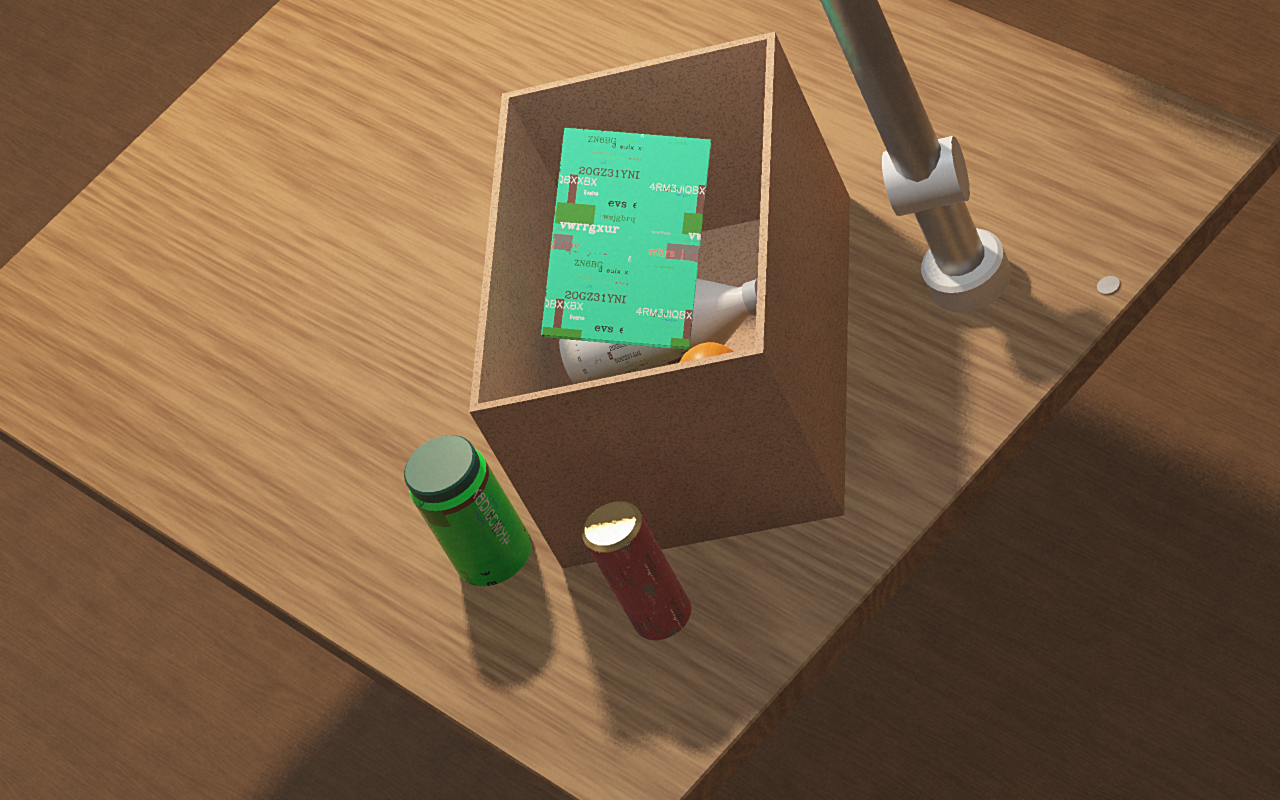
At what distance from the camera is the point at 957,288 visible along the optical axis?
131.69 inches

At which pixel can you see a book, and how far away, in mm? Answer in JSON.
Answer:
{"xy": [626, 238], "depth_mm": 3309}

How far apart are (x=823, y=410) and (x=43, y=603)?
1676 millimetres

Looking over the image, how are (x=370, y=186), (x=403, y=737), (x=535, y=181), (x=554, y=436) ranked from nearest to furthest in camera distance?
(x=554, y=436) < (x=535, y=181) < (x=370, y=186) < (x=403, y=737)

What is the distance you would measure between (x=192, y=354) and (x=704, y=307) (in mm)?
628

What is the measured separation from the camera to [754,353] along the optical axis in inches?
122.63

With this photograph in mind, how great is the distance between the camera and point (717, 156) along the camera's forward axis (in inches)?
136.71

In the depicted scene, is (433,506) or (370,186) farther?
(370,186)

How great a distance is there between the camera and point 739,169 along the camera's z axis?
137.16 inches

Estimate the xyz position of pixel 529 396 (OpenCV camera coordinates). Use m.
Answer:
(-0.092, -0.003, 3.174)

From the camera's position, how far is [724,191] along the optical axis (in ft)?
11.505

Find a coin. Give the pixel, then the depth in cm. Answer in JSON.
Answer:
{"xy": [1108, 285], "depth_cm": 332.8}

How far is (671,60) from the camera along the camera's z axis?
3.384 m

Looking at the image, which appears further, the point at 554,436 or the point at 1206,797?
the point at 1206,797

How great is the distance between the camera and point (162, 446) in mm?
3622

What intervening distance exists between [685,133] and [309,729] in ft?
3.915

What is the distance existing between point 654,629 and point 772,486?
0.519ft

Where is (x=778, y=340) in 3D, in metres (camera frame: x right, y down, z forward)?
(0.115, -0.050, 3.167)

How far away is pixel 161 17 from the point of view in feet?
17.531
